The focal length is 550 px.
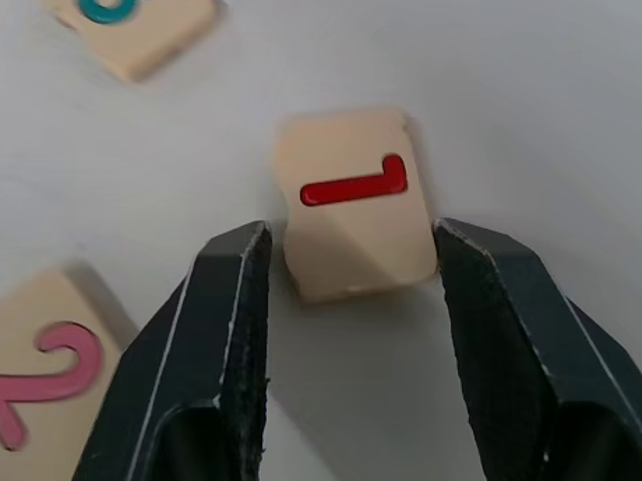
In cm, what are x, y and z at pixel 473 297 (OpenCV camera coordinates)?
(2.2, 0.8, 8.1)

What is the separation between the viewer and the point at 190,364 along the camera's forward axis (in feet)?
0.205

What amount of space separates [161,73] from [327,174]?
0.157 feet

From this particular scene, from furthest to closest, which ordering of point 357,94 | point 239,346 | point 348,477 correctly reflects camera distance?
point 357,94, point 348,477, point 239,346

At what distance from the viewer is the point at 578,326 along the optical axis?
0.067 metres

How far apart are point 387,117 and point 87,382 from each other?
75mm

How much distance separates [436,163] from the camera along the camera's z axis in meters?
0.113

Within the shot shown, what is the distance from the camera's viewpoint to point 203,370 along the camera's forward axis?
6.2 centimetres

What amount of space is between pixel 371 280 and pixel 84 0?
0.286ft

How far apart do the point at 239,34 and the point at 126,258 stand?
0.190 ft

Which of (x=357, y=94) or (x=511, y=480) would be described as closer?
(x=511, y=480)

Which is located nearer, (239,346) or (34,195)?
(239,346)

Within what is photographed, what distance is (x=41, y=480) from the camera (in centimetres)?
9.0

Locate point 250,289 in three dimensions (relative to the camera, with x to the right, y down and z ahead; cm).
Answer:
(-1.0, 0.7, 7.5)

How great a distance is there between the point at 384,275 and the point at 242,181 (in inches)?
1.38

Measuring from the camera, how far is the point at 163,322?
68 millimetres

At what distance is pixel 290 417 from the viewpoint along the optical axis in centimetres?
9.6

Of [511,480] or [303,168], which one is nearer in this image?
[511,480]

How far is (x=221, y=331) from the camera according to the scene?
0.066 m

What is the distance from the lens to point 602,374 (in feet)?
0.206

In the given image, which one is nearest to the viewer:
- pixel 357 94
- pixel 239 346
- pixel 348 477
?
pixel 239 346

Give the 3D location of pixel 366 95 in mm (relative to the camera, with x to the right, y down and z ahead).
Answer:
(10, -31, 117)

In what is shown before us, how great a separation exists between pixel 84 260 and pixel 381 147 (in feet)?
0.206
